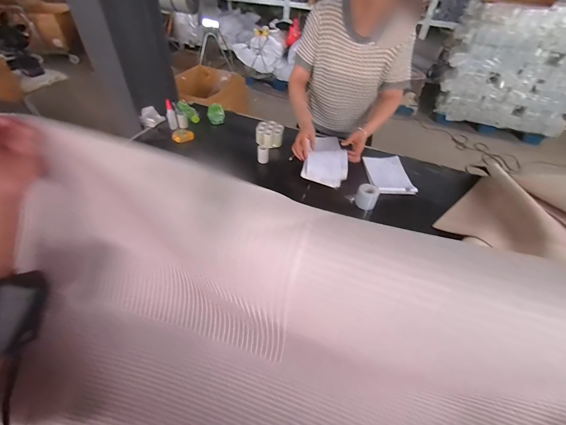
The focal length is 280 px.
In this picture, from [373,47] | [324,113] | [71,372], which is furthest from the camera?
[324,113]

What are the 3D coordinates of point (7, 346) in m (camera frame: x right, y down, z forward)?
(-0.251, 0.122, 0.250)

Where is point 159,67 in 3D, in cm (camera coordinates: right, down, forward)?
(-59.3, -69.5, 131.9)

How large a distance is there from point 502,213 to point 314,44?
35.94 inches

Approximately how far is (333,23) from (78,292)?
1.152 meters

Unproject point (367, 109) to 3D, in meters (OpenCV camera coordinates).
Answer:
(0.378, -0.462, 1.237)

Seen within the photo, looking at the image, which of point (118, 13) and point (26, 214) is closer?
point (26, 214)

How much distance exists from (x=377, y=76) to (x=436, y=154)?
3.610ft

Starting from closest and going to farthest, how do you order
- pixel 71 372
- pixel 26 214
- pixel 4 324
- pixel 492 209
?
pixel 4 324 → pixel 26 214 → pixel 71 372 → pixel 492 209

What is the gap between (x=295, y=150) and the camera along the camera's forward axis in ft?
3.557

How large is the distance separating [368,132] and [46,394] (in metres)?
1.180

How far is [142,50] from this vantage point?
3.893 feet

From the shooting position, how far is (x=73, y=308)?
0.323m

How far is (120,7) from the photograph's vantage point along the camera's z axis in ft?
3.291

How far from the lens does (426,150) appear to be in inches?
77.65

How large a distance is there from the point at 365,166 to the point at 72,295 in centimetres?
102.7

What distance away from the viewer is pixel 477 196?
3.303 ft

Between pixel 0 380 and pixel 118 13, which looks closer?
pixel 0 380

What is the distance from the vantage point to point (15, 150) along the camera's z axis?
0.269 meters

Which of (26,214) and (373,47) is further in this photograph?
(373,47)

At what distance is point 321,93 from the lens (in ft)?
3.926

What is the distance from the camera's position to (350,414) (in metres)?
0.289

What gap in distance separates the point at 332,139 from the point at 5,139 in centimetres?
109.5
